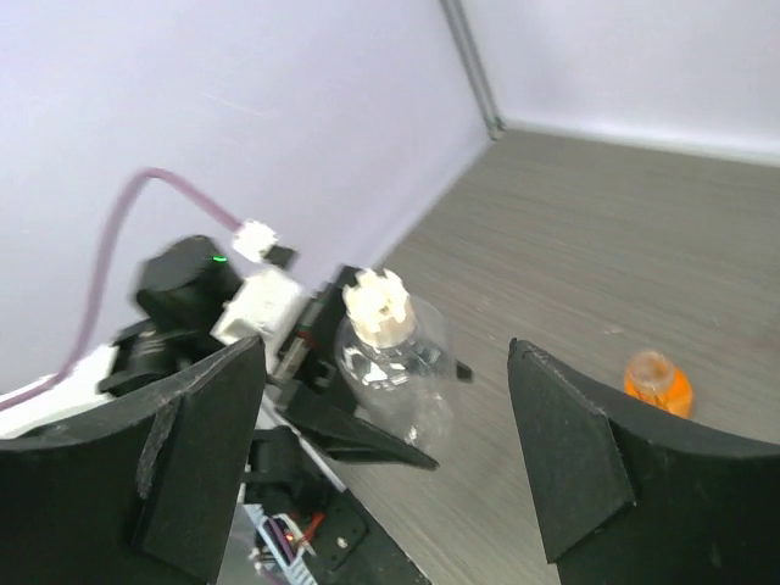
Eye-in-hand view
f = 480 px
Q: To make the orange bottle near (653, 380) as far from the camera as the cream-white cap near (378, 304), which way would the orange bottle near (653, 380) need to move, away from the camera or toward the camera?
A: toward the camera
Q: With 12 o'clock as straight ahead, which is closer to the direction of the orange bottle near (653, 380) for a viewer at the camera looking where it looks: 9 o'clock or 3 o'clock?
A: 3 o'clock
